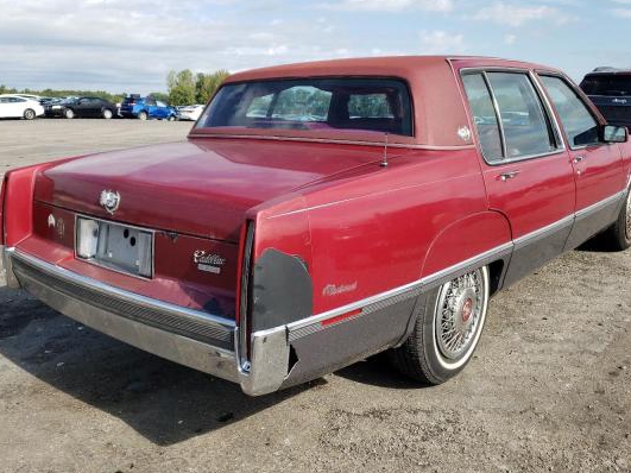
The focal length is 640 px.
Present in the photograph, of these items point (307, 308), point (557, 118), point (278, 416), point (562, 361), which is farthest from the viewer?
point (557, 118)

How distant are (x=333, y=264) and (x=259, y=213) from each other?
1.28 ft

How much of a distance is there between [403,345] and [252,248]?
116cm

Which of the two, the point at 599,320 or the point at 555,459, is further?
the point at 599,320

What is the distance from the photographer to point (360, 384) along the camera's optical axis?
11.0ft

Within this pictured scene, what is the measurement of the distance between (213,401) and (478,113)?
2066 millimetres

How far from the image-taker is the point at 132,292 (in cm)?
269

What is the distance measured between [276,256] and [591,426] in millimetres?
1728

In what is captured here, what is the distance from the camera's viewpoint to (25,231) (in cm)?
338

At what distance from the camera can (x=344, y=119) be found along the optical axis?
348 centimetres

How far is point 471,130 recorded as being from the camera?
3379 mm

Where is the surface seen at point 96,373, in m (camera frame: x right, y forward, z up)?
(-1.18, 3.47, -0.74)

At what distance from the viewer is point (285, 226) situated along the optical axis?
2310 millimetres

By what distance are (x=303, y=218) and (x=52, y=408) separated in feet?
5.49

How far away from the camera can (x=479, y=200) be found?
3238 millimetres

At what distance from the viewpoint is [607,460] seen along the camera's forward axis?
2675mm

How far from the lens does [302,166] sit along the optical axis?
9.71 feet

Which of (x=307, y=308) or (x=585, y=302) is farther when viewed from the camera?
(x=585, y=302)

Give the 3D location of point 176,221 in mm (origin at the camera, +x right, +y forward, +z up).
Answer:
(-569, 2627, 61)

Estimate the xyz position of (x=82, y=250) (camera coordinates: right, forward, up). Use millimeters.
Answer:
(-1101, 3033, -64)

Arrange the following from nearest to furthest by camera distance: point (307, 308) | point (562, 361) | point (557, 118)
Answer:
point (307, 308)
point (562, 361)
point (557, 118)

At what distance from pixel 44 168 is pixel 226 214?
4.65ft

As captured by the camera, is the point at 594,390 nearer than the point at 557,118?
Yes
